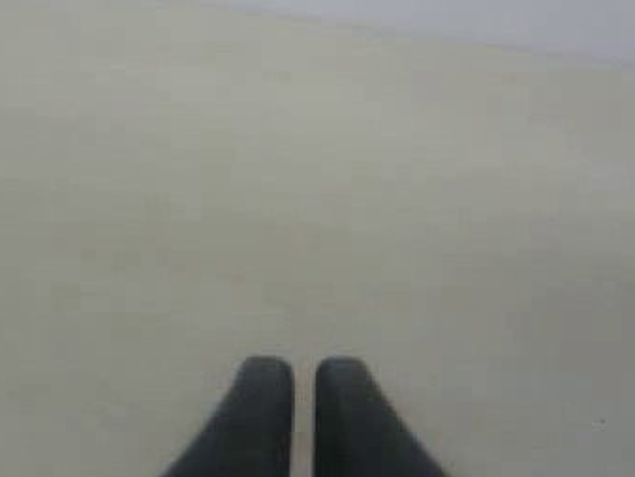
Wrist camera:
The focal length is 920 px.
### So how far away from us is the spot at pixel 553,318 in this picture?
About 43 cm

### Could you estimate how far the spot at pixel 609,141 is from the camera?
About 58 cm

### In this picture, how far from the camera is the spot at pixel 145,111?
About 54 cm

### Where along the depth axis is the spot at pixel 156,323, counting from the camera?
About 39 cm

### Out of the spot at pixel 30,408 and the spot at pixel 483,355, which is closer in?
The spot at pixel 30,408

### camera to the spot at pixel 622,461 distance pls
About 37 cm

### How distant is the spot at pixel 156,323 from the spot at pixel 622,461?
About 20 cm

